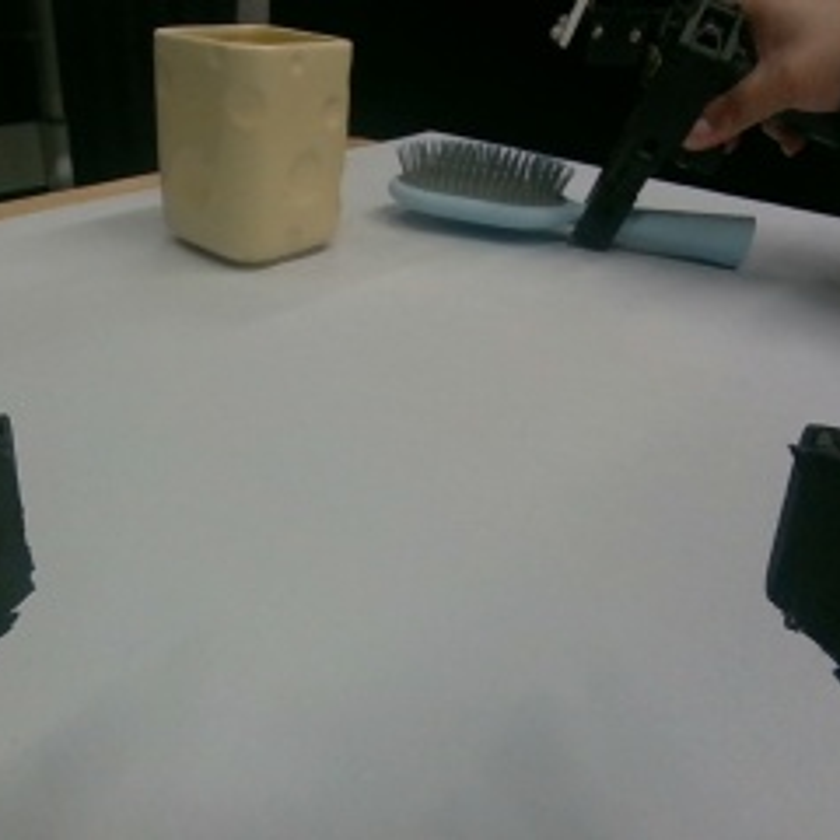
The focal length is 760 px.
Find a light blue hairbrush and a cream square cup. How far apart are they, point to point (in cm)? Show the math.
Light blue hairbrush: at (488, 183), depth ≈ 49.0 cm
Cream square cup: at (250, 78), depth ≈ 36.2 cm
Difference across the image ≈ 14.1 cm
Depth difference = 49.0 - 36.2 = 12.8 cm
Straight-line distance = √(difference across the image² + depth difference²) = √(14.1² + 12.8²) = 19.0 cm
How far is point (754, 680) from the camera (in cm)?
19.1
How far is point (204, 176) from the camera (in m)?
0.398
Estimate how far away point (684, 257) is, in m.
0.465
